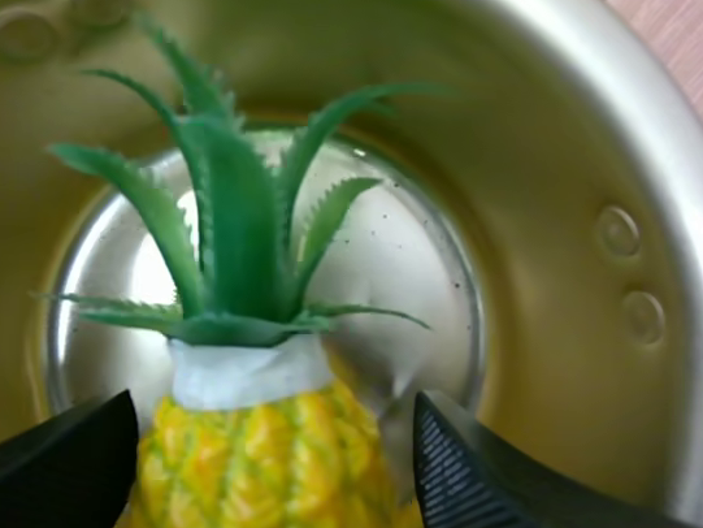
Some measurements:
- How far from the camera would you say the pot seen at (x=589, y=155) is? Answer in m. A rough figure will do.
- 0.08 meters
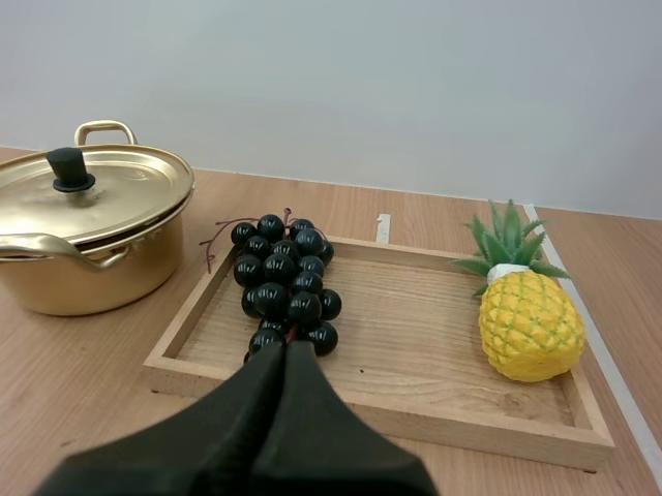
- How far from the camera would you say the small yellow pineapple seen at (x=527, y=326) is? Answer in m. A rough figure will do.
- 0.22 meters
